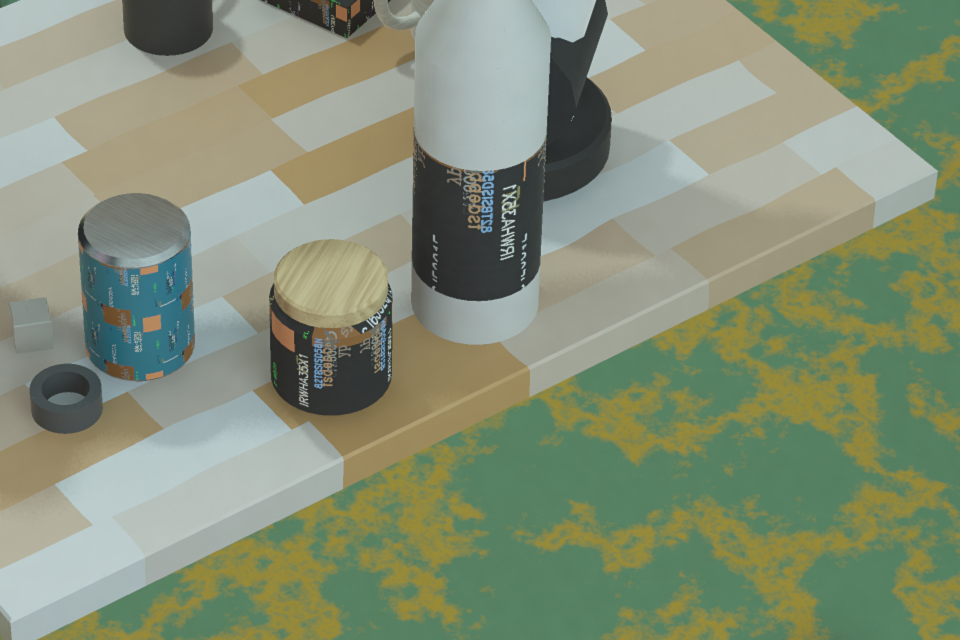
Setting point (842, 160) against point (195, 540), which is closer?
point (195, 540)

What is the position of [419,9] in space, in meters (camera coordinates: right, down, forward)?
(-0.045, -0.230, 2.697)

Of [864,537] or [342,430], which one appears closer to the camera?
[342,430]

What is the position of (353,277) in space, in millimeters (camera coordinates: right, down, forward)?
(-83, -28, 2387)

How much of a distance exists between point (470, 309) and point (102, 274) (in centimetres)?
25.3

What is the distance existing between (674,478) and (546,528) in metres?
0.147

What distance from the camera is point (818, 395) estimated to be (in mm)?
3717

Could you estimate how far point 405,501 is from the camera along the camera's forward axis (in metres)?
3.591

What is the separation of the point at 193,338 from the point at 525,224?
238 mm

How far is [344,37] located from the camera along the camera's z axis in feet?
8.944

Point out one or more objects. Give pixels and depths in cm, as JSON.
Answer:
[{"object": "jar", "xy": [331, 327], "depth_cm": 236.9}]

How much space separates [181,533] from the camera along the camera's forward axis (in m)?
2.344

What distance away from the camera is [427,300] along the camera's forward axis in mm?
2474

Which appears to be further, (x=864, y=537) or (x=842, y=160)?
(x=864, y=537)

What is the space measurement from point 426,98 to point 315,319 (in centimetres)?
16.0

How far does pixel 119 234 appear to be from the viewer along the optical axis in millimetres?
2390

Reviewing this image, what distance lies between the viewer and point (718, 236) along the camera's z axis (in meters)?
2.570

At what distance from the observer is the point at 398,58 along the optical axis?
2709 mm
